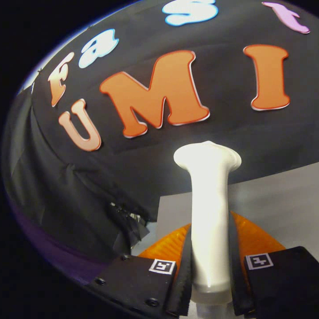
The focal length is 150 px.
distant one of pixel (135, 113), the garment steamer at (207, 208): pixel (135, 113)
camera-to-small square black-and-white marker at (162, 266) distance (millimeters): 60
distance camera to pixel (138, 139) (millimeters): 655
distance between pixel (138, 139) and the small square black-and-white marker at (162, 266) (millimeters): 625
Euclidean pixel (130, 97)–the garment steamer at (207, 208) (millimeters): 540
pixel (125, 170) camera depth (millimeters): 832
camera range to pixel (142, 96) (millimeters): 503
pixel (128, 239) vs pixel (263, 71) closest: pixel (263, 71)
